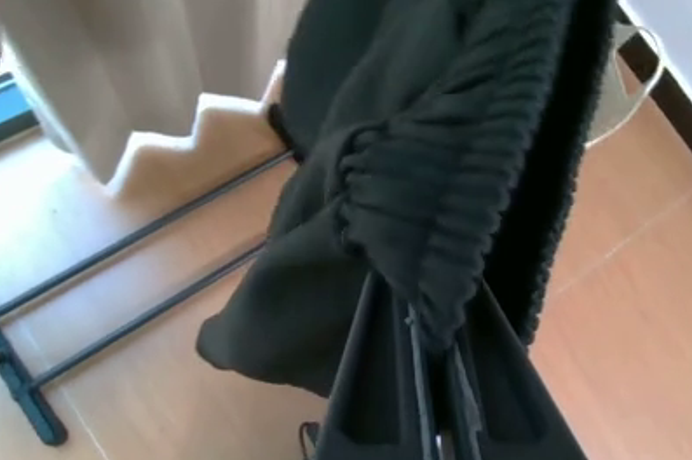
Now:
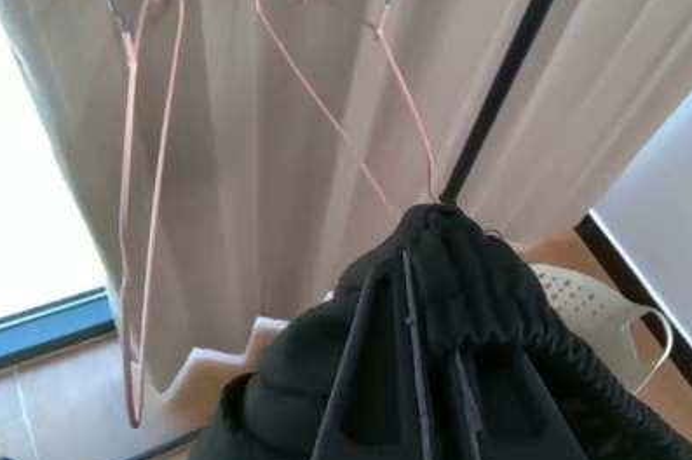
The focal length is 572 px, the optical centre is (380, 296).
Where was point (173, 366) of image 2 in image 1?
[113, 156]
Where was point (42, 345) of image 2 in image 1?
out of view
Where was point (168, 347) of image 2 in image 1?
[103, 135]
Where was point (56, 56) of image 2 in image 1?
out of view
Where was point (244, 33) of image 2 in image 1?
out of view
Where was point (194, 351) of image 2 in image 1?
[133, 136]
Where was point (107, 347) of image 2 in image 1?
[34, 145]
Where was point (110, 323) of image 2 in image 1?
[30, 114]
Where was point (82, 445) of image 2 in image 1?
[33, 250]
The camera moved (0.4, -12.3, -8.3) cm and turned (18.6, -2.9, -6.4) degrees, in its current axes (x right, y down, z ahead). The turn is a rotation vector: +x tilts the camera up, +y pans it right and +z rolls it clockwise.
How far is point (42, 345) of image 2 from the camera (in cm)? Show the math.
In image 1: out of view, so can't triangulate
Estimated depth ≈ 134.1 cm
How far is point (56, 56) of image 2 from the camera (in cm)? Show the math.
In image 1: out of view, so can't triangulate
Estimated depth ≈ 60.1 cm
